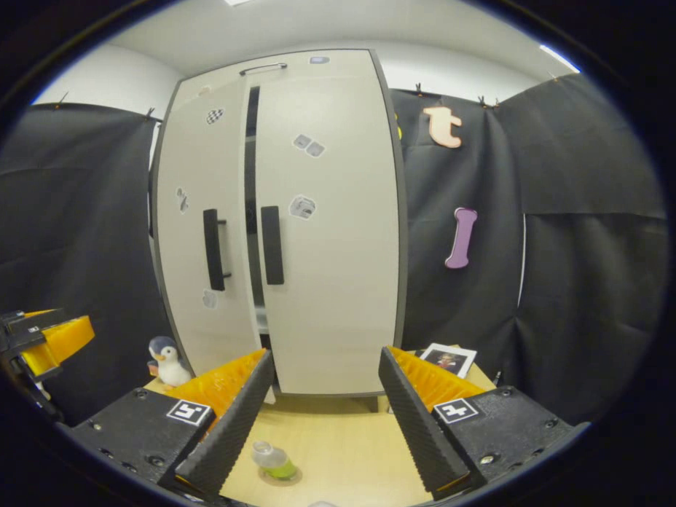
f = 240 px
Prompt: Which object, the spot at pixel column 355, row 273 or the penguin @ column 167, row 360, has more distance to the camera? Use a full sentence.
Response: Of the spot at pixel column 355, row 273 and the penguin @ column 167, row 360, the more distant from the viewpoint is the penguin @ column 167, row 360.

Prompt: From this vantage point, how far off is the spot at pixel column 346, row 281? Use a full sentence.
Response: From the lens, the spot at pixel column 346, row 281 is about 0.408 meters away.

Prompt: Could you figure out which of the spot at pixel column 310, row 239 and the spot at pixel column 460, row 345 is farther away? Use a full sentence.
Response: Seen from the camera, of the spot at pixel column 310, row 239 and the spot at pixel column 460, row 345 the further one is the spot at pixel column 460, row 345.

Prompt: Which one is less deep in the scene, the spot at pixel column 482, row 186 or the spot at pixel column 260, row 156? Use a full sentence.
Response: In the comparison between the spot at pixel column 482, row 186 and the spot at pixel column 260, row 156, the closer to the camera is the spot at pixel column 260, row 156.

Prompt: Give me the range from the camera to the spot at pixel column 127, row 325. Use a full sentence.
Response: The range from the camera to the spot at pixel column 127, row 325 is 0.737 meters.

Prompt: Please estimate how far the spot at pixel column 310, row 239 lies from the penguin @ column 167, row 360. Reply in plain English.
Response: Straight-line distance, the spot at pixel column 310, row 239 to the penguin @ column 167, row 360: 0.625 meters.

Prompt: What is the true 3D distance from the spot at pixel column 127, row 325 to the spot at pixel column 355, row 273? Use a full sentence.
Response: In the real scene, the spot at pixel column 127, row 325 and the spot at pixel column 355, row 273 are separated by 1.166 meters, point to point.

